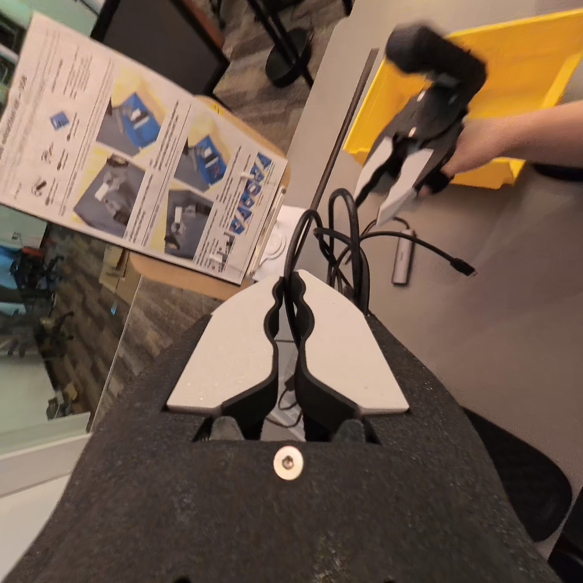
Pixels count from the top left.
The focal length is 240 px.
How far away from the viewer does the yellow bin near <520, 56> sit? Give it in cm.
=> Close to 39.8 centimeters.
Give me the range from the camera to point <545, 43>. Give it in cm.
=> Close to 37.0 centimeters.
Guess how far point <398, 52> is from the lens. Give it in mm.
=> Depth: 221 millimeters.
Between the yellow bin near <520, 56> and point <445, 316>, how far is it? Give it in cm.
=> Best guess: 44.1 centimeters.
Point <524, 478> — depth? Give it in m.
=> I'd say 0.346 meters.
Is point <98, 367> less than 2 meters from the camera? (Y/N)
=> N.
